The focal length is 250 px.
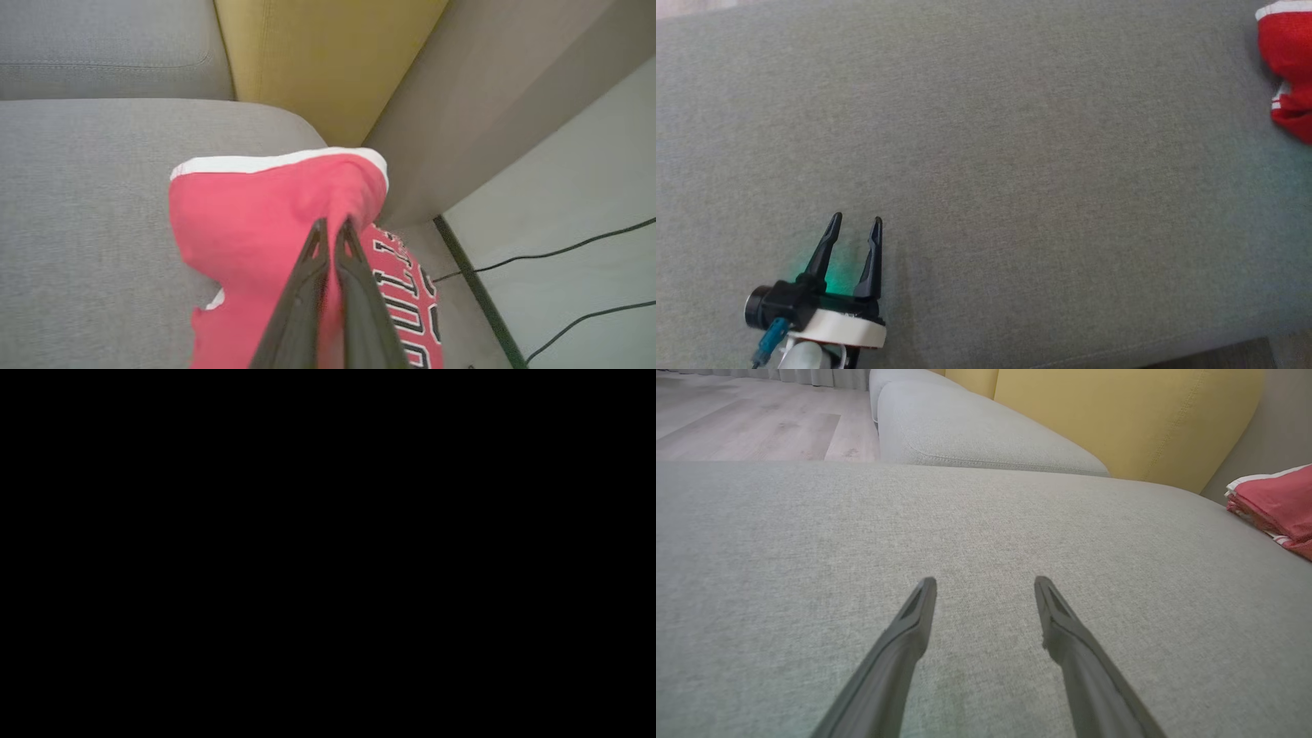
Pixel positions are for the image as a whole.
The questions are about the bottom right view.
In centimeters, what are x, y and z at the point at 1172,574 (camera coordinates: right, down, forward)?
(15.5, 0.8, 20.2)

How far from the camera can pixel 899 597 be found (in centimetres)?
13.3

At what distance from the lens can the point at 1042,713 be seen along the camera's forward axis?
4.12 inches

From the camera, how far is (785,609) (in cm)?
11.5

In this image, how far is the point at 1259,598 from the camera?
20.7 cm

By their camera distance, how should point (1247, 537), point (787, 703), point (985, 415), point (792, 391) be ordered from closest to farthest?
1. point (787, 703)
2. point (1247, 537)
3. point (985, 415)
4. point (792, 391)

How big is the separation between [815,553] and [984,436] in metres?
0.517

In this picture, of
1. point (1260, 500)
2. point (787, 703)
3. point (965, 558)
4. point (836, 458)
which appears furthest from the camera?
point (836, 458)

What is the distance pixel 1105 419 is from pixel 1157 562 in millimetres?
709

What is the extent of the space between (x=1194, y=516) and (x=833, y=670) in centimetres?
45.2

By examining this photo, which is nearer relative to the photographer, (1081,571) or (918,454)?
(1081,571)

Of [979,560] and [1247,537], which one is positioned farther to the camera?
[1247,537]

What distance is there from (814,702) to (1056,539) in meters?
0.182

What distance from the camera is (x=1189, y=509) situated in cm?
36.9

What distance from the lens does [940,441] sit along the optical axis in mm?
513

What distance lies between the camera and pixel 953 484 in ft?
0.859

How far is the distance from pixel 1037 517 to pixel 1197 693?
164 millimetres

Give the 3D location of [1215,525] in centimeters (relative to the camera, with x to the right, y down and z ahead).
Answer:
(31.9, -5.5, 33.4)

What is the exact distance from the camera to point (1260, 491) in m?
0.373

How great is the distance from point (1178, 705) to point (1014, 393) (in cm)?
141.2

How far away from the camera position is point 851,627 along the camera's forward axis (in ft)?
0.378

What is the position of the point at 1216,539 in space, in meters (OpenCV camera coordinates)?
(0.275, -0.029, 0.287)

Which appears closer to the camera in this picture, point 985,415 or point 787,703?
point 787,703
